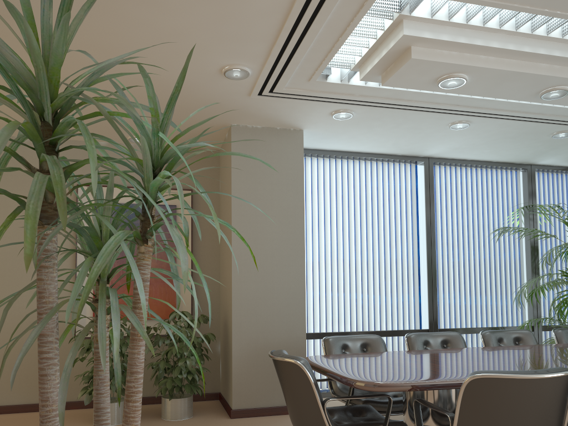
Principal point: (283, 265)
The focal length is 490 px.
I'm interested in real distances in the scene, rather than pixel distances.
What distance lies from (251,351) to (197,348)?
64 cm

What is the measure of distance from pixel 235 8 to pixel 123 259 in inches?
133

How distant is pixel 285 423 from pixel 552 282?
3.79 meters

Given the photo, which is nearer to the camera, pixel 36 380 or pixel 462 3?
pixel 462 3

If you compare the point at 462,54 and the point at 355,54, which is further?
the point at 355,54

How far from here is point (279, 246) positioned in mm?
5191

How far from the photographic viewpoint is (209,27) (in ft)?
10.8

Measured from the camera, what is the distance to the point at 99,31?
3.32 m

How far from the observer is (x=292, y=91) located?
14.1ft

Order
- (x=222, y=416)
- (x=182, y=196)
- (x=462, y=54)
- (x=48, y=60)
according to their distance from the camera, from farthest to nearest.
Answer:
1. (x=222, y=416)
2. (x=462, y=54)
3. (x=48, y=60)
4. (x=182, y=196)

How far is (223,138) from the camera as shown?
5.63 meters

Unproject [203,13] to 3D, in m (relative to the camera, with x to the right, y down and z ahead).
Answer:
(-0.51, -1.61, 3.12)

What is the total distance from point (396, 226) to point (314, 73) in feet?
9.53

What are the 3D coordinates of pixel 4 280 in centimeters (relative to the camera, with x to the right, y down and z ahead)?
(-305, 17, 534)

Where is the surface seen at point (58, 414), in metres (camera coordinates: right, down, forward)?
(-0.53, 0.35, 1.14)

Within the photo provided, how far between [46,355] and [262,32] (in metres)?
2.89

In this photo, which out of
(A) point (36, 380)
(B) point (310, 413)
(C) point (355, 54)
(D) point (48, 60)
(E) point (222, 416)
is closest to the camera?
(D) point (48, 60)

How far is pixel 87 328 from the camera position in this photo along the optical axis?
1219 mm

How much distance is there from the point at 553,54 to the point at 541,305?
4.33 meters

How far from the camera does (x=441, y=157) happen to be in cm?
647

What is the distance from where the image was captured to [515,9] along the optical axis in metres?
3.10

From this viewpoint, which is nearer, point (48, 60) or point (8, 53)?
point (8, 53)

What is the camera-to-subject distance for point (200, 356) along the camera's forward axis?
5.22m
